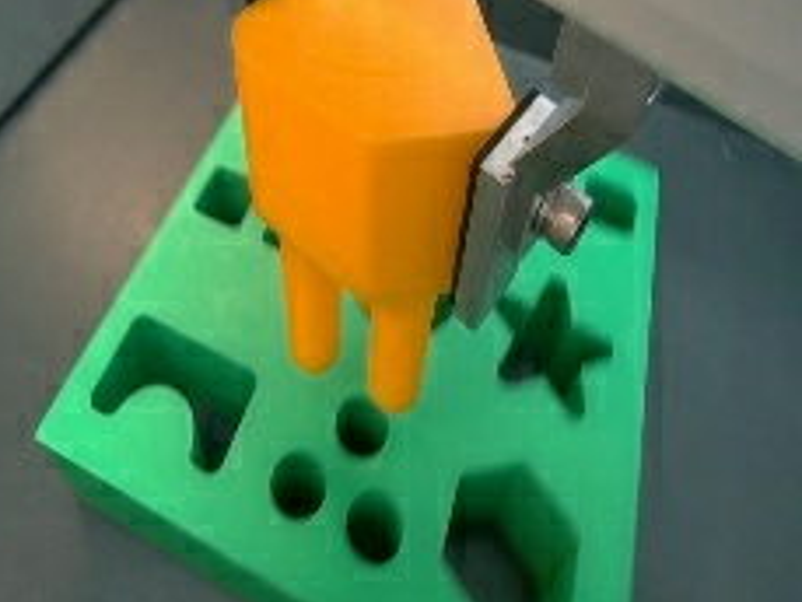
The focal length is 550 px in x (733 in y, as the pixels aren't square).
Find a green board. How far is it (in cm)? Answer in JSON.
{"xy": [467, 551], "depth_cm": 25.4}
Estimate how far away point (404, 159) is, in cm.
11.1
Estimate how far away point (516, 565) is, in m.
0.25
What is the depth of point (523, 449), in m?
0.22
